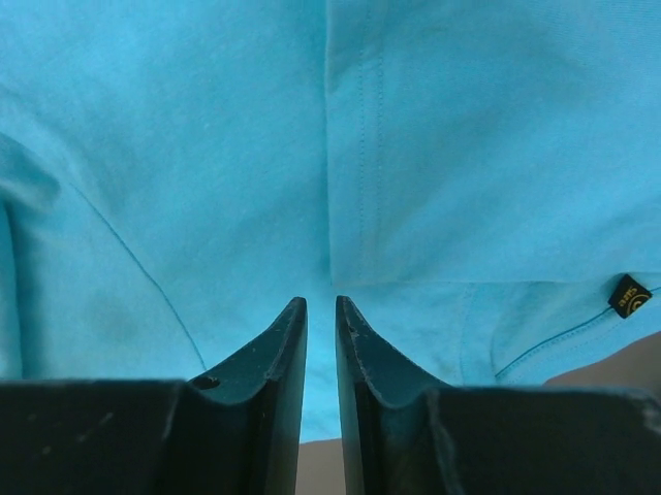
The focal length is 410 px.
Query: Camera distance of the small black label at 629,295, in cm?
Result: 17.6 cm.
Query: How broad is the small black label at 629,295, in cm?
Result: 1.3 cm.
